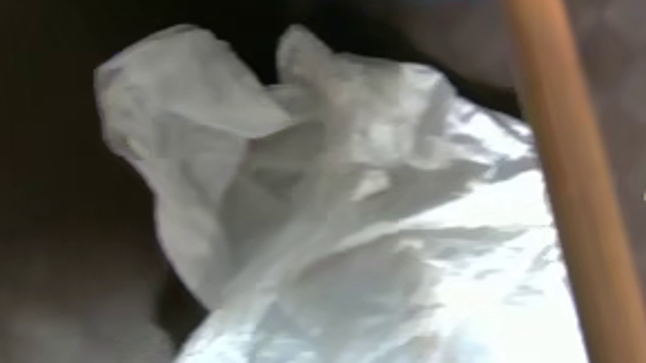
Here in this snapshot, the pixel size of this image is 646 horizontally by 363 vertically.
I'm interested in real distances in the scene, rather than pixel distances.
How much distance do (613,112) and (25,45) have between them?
121 mm

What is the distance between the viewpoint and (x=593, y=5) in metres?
0.157

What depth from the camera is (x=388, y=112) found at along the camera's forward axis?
0.131 m

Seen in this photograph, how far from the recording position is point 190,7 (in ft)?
0.451

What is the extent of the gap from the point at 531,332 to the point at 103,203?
0.266 feet

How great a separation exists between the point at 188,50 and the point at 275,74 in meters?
0.022

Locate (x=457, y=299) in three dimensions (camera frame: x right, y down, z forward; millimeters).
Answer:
(23, 20, 127)

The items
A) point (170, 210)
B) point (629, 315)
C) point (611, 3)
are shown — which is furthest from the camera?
point (611, 3)

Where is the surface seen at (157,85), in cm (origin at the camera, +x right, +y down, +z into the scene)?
(-2.9, -1.6, 12.2)

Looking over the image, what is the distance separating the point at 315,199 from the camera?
13.0 centimetres

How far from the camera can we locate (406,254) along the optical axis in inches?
5.05

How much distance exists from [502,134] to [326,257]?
3.8cm

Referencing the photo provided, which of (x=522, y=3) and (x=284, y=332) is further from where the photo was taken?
(x=284, y=332)

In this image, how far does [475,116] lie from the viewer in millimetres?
133

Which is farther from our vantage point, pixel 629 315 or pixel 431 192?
pixel 431 192

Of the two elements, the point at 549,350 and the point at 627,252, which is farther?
the point at 549,350

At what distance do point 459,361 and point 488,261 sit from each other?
0.71 inches

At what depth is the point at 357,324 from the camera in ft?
0.417

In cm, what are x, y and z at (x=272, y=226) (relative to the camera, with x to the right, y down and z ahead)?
(-0.9, 0.8, 13.1)

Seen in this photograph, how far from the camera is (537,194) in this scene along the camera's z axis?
0.426 feet

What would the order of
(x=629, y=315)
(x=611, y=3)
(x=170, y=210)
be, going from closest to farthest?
(x=629, y=315)
(x=170, y=210)
(x=611, y=3)

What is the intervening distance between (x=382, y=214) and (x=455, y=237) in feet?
0.044

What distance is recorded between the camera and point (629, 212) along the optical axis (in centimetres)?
16.1
